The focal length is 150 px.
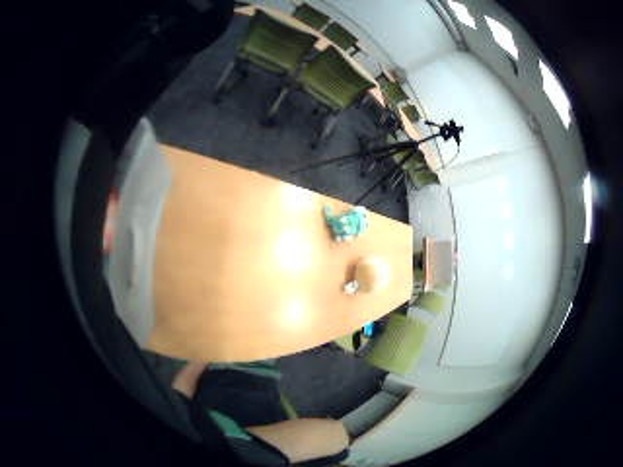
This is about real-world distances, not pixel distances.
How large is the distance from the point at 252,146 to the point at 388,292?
1348 millimetres

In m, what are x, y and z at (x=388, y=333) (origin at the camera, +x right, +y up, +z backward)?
(0.573, -0.874, -0.919)

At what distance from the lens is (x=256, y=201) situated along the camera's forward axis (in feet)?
1.048

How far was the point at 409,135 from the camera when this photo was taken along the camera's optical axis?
4.158ft

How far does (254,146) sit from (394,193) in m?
2.262

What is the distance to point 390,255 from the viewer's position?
63.6 centimetres

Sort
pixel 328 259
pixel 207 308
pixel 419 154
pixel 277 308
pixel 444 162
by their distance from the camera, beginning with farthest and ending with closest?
1. pixel 444 162
2. pixel 419 154
3. pixel 328 259
4. pixel 277 308
5. pixel 207 308

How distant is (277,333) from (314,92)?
1.386 meters

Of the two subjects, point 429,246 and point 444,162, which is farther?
point 444,162

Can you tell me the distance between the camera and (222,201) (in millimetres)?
275

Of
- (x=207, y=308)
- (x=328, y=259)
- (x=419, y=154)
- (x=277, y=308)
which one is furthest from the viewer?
(x=419, y=154)

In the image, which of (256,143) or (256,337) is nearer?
(256,337)

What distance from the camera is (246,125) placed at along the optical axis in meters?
1.016

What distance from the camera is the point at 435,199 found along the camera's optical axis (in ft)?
6.999

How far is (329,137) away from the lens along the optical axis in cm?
158.7

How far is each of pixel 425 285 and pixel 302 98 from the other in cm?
237.9

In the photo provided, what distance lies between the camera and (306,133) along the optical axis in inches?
54.60

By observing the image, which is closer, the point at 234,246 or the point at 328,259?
the point at 234,246

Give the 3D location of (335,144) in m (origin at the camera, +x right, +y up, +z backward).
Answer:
(0.231, 0.959, -1.623)

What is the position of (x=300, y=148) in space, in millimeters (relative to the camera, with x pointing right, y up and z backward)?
(-152, 732, -1316)

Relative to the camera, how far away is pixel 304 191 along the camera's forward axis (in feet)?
1.303

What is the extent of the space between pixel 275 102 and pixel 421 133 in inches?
114.39

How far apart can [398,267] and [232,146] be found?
4.487 feet
